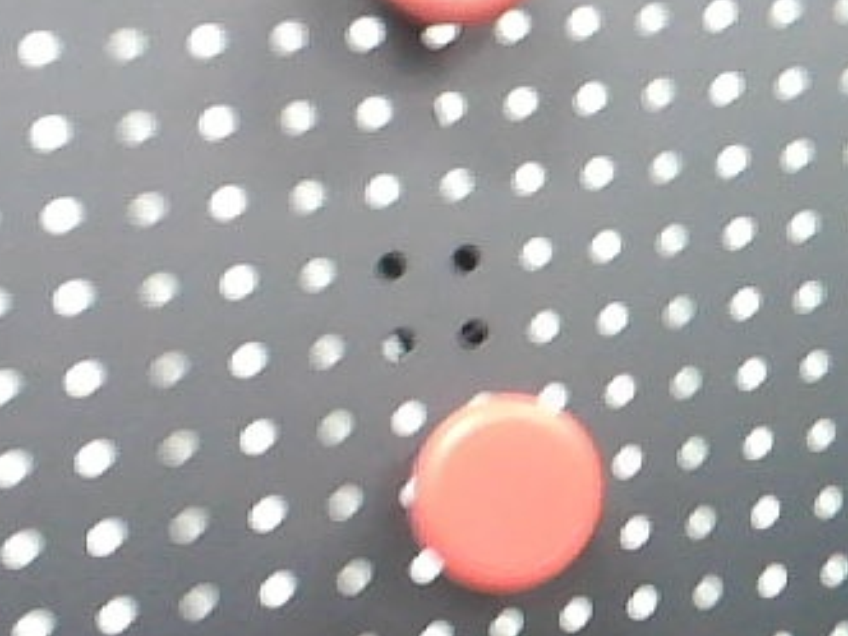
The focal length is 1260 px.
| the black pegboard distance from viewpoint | 28.5 cm. |
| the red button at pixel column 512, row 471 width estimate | 3.9 cm. |
